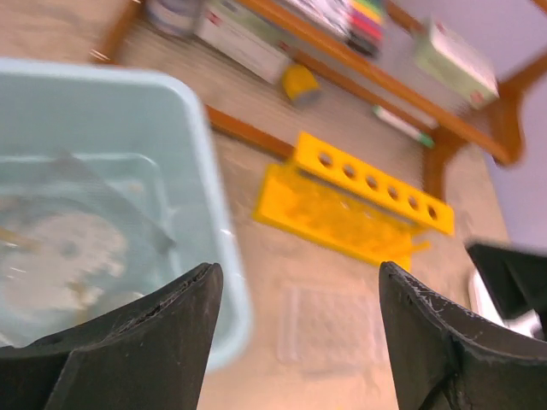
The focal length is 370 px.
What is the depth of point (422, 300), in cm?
10.0
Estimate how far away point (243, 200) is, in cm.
43.5
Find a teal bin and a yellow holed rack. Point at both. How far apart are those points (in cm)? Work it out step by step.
Teal bin: at (34, 108), depth ≈ 25.5 cm
Yellow holed rack: at (308, 205), depth ≈ 46.3 cm
Difference across the image ≈ 19.9 cm
Depth difference = 46.3 - 25.5 = 20.8 cm
Straight-line distance = √(difference across the image² + depth difference²) = √(19.9² + 20.8²) = 28.8 cm
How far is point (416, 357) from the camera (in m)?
0.095
